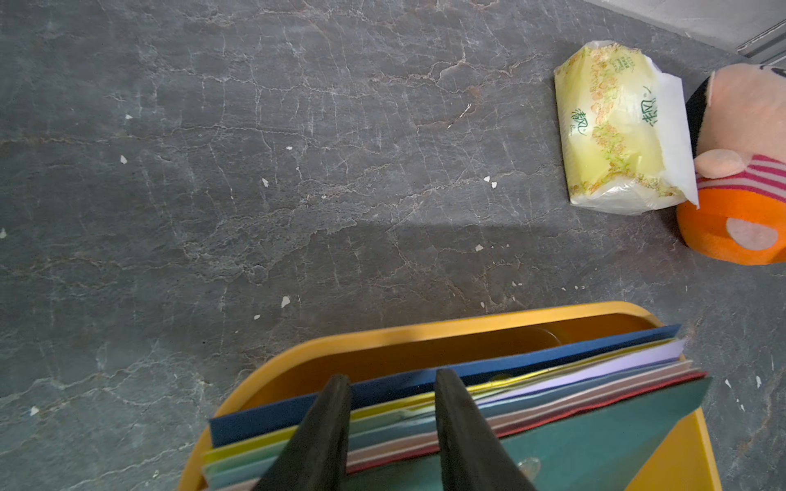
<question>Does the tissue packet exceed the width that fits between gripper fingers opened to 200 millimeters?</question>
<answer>No.</answer>
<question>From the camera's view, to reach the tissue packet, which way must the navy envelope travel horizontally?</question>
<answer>right</answer>
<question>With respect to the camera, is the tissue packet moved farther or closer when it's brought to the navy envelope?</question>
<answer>closer</answer>
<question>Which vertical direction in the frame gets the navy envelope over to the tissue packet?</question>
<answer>up</answer>
